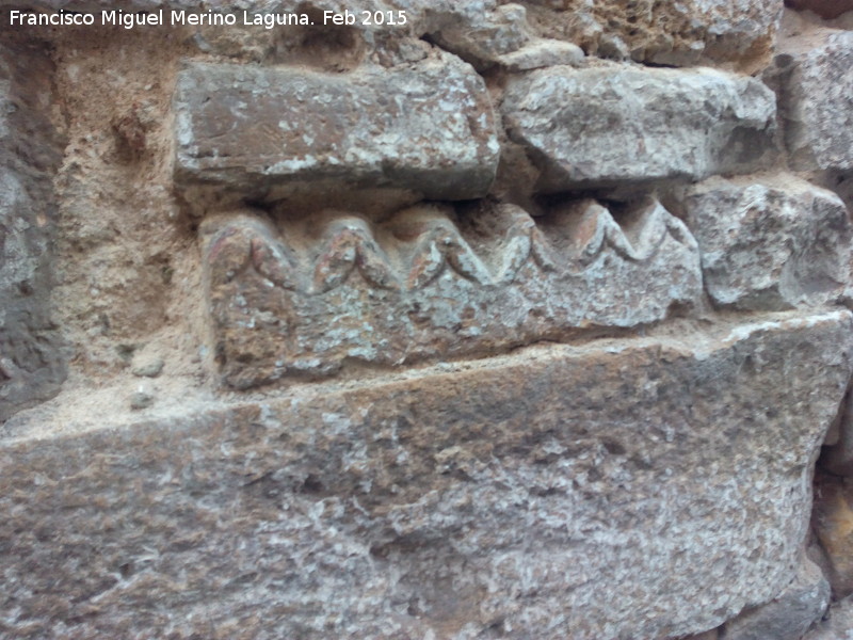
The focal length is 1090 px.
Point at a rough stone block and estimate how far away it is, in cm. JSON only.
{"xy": [434, 282], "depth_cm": 94.5}
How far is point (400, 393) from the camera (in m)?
0.929
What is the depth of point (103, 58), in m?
0.934
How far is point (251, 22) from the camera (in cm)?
92.2
